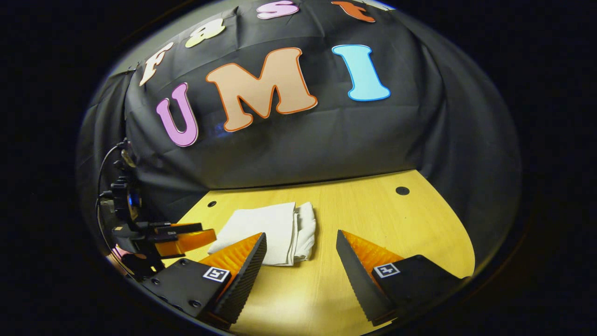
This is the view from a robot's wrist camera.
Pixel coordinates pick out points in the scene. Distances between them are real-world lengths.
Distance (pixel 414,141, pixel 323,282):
64.7 cm.
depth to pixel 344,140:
51.4 cm.
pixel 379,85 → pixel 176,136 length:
89.3 cm.
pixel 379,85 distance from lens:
39.1 cm.
